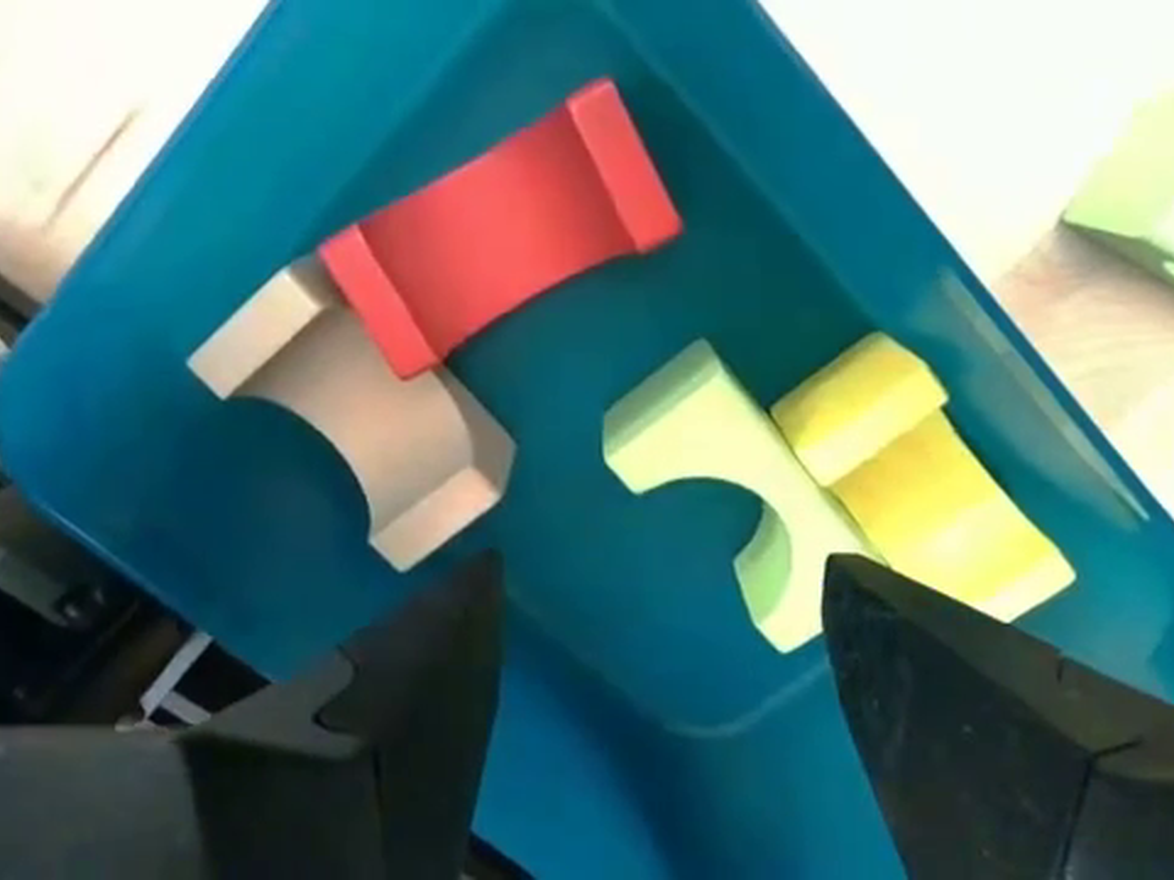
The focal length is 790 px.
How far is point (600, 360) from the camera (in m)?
0.179
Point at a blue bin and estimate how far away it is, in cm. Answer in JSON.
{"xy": [676, 771], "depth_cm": 20.7}
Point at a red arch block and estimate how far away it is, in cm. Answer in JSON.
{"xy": [556, 206], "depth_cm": 14.6}
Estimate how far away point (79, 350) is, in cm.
12.3
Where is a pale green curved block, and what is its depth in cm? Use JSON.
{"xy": [688, 429], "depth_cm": 15.4}
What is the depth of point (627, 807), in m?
0.185
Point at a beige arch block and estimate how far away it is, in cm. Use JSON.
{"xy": [289, 353], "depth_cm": 15.7}
